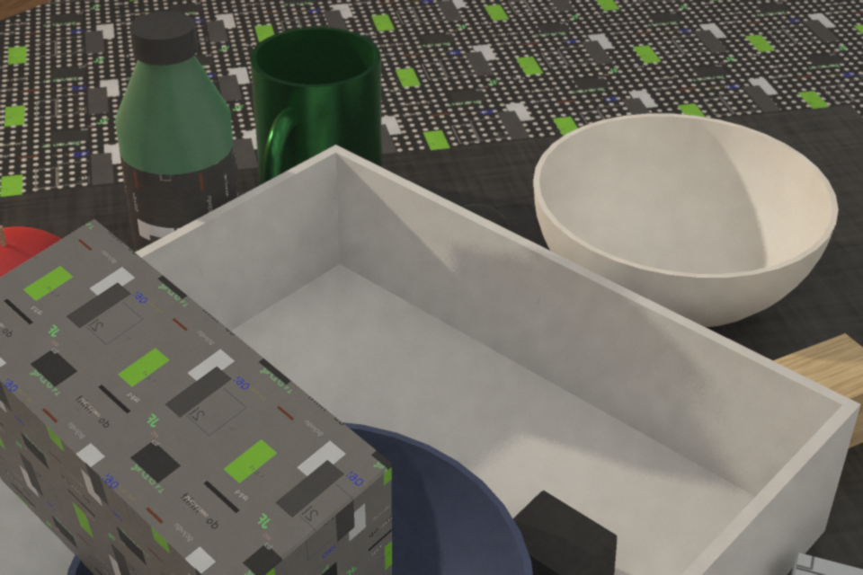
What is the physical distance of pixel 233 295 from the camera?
666mm

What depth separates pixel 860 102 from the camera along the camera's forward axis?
2.824 m

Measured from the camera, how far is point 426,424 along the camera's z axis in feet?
2.043

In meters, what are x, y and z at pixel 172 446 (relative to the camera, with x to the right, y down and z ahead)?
(-0.079, 0.049, 0.401)

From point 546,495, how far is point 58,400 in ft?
0.711

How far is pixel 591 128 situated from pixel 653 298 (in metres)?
0.136

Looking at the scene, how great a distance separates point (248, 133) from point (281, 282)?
6.689 feet

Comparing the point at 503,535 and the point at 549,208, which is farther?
the point at 549,208

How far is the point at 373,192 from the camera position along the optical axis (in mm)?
675

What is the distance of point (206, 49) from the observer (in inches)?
117.29

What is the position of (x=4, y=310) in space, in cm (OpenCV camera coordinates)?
(-14.2, 0.8, 43.5)

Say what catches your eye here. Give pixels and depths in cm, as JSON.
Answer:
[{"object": "mug", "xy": [315, 107], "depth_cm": 70.2}]

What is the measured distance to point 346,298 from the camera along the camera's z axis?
2.296 feet

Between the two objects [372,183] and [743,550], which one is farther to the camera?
[372,183]

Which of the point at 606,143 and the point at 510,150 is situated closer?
the point at 606,143

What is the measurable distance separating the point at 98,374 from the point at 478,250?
0.261 m

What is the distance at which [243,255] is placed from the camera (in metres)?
0.659

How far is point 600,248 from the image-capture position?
734 mm
